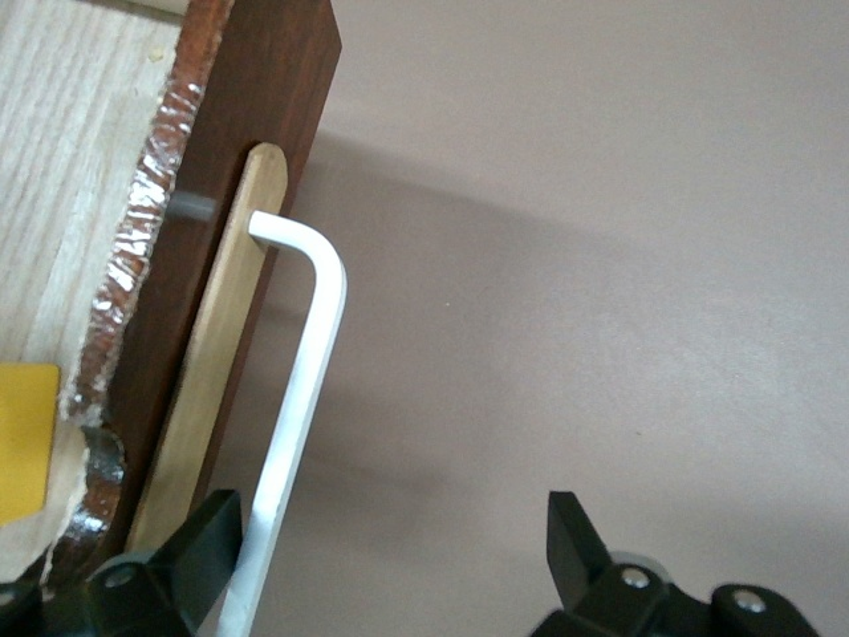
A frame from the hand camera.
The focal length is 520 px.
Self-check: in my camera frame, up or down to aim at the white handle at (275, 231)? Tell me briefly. Up, toward the white handle at (275, 231).
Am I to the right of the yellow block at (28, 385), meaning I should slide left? Yes.
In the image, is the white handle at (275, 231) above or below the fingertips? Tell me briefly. In the image, the white handle at (275, 231) is above the fingertips.
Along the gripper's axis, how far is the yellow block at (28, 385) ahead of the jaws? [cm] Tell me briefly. About 1.2 cm, forward only.
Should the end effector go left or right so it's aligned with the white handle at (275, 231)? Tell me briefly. It's left for the white handle at (275, 231).
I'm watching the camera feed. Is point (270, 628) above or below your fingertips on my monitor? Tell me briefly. In the photo, point (270, 628) is below the fingertips.
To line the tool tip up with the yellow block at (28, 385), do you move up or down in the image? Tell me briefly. Up in the wrist-cam view.
